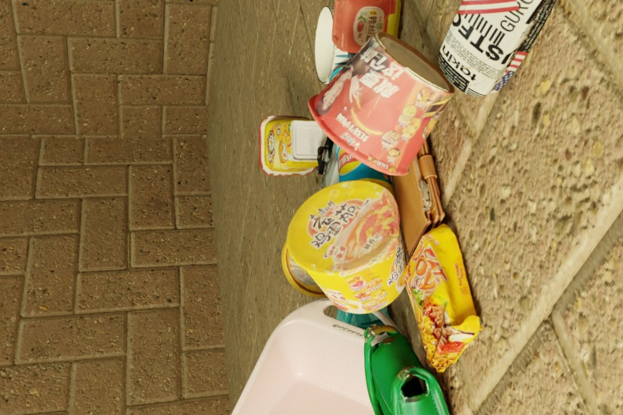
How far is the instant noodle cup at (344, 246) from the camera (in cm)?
88.3
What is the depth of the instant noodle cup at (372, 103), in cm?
80.1
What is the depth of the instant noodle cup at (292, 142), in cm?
136.2
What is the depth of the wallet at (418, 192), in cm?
87.3
